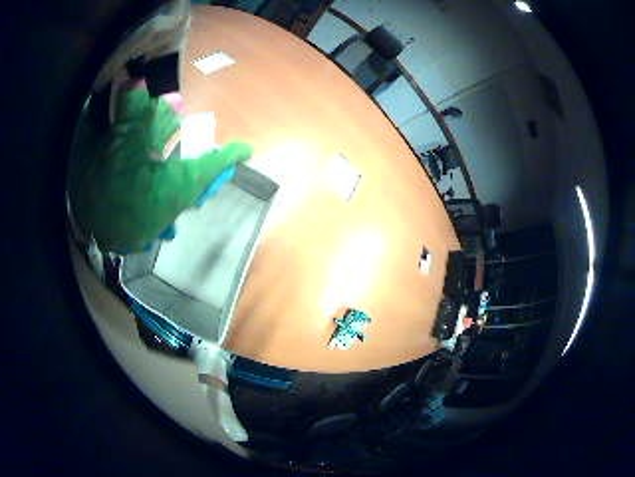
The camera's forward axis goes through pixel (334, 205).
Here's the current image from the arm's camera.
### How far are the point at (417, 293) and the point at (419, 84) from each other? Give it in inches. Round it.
Approximately 104 in

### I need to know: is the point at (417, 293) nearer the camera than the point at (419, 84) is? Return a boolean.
True

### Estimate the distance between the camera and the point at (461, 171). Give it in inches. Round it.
Approximately 89 in

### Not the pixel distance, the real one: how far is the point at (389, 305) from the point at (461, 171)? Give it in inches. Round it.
Approximately 115 in

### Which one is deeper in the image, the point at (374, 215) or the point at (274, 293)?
The point at (374, 215)

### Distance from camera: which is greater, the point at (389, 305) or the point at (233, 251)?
The point at (389, 305)

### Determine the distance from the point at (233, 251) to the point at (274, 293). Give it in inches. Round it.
Approximately 6 in

